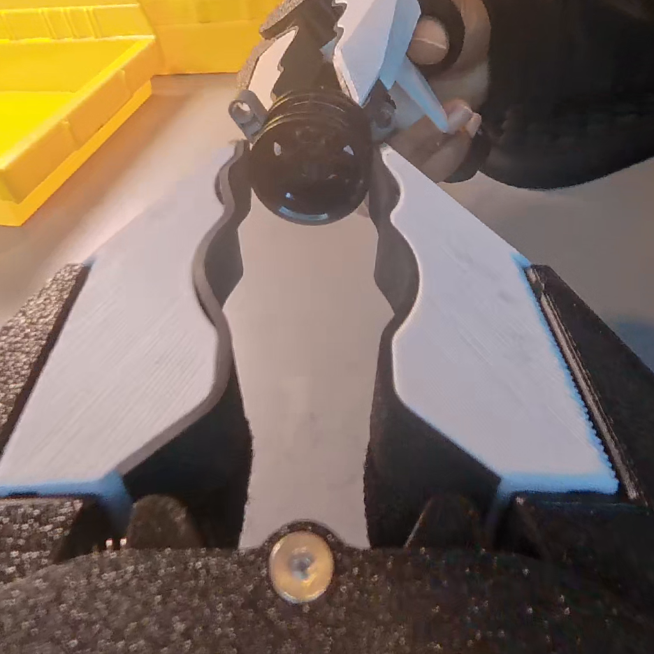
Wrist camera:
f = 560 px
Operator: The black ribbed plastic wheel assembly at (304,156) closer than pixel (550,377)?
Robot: No
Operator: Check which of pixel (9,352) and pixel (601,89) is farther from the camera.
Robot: Pixel (601,89)
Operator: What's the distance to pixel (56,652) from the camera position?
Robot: 5.3 centimeters
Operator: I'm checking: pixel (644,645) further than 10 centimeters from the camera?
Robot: No
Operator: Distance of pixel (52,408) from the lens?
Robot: 7.4 centimeters
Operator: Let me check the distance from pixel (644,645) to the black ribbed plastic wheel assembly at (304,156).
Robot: 10.2 centimeters
